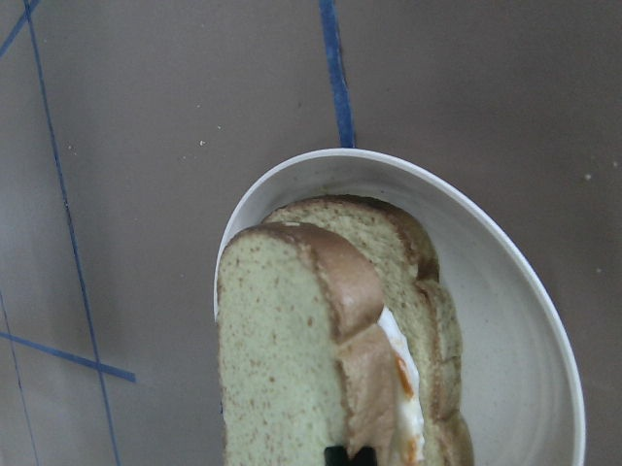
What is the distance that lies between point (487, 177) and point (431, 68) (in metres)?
0.052

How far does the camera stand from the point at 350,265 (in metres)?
0.142

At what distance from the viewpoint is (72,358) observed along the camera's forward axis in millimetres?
578

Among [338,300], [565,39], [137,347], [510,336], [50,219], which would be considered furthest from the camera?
[50,219]

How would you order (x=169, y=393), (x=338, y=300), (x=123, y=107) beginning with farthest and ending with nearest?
(x=169, y=393) → (x=123, y=107) → (x=338, y=300)

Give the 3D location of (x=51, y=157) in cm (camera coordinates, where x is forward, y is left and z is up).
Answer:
(51.7, 30.1, 8.5)

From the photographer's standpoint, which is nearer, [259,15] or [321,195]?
[321,195]

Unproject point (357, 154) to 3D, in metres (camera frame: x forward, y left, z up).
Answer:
(0.186, -0.019, 0.032)

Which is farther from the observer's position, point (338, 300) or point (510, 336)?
point (510, 336)

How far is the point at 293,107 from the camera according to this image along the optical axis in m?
0.248

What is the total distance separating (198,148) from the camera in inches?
12.39

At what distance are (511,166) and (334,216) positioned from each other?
7.7cm

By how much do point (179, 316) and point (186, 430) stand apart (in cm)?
10.8

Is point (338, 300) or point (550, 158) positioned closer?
point (338, 300)

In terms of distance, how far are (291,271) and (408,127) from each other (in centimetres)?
9.8

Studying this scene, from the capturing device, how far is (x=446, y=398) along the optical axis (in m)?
0.189

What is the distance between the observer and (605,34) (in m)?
0.148

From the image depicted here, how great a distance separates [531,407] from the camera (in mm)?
178

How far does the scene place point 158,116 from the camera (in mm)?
344

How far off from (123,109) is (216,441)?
285 mm

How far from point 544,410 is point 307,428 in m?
0.096

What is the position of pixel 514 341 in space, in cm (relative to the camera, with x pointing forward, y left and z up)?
(18.1, -8.2, -4.4)

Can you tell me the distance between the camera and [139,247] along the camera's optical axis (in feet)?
1.311
